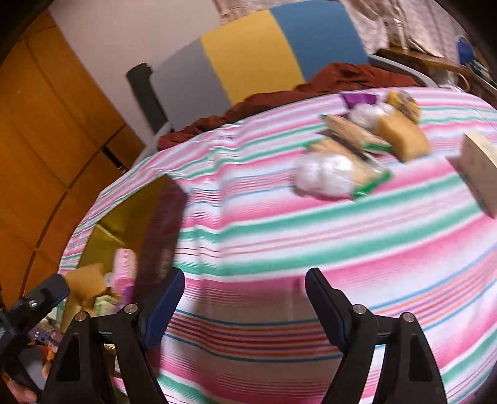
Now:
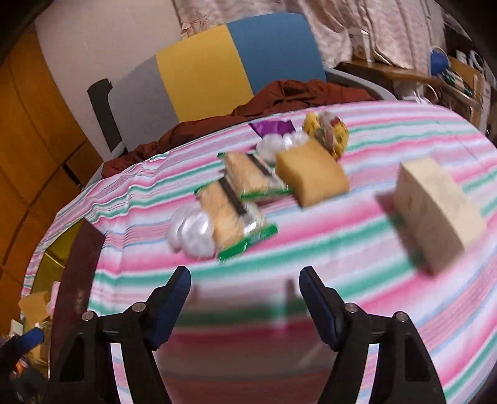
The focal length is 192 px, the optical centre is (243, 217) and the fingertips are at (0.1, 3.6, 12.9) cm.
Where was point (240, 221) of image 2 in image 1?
[368, 166]
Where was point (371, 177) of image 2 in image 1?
[441, 146]
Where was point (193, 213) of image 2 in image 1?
[330, 155]
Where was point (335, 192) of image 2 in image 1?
[422, 153]
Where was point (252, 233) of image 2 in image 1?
[380, 176]
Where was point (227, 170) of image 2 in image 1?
[333, 129]
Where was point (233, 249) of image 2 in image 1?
[368, 188]
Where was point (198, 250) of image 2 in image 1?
[341, 189]
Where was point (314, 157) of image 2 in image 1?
[404, 124]
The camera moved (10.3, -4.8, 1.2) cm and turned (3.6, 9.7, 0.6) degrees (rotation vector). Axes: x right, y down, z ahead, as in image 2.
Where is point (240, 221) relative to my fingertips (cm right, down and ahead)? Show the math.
Same point in image 1: (368, 166)
Lens distortion: too large to triangulate
Depth by eye ≈ 17.5 cm
Right of the camera = (x − centre x) × depth ÷ focal length = (240 − 243) × 17.5 ÷ 192 = -0.3 cm
Down from the camera = (y − centre y) × depth ÷ focal length = (221 − 217) × 17.5 ÷ 192 = 0.4 cm
From the fingertips = (right, down, depth) − fingertips = (-0.3, 0.4, 17.5) − (0.1, 3.6, 12.9) = (-0.4, -3.2, 4.6) cm
Is that point where the fingertips would close? no
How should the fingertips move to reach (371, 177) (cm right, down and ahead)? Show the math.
Same point in image 1: (441, 146)
Lens distortion: too large to triangulate
Depth by eye ≈ 18.3 cm
Right of the camera ≈ 14.9 cm
Down from the camera ≈ -4.6 cm
From the fingertips = (right, down, depth) − fingertips = (14.9, -4.6, 18.3) − (0.1, 3.6, 12.9) = (14.8, -8.2, 5.4) cm
Is that point where the fingertips would close? no
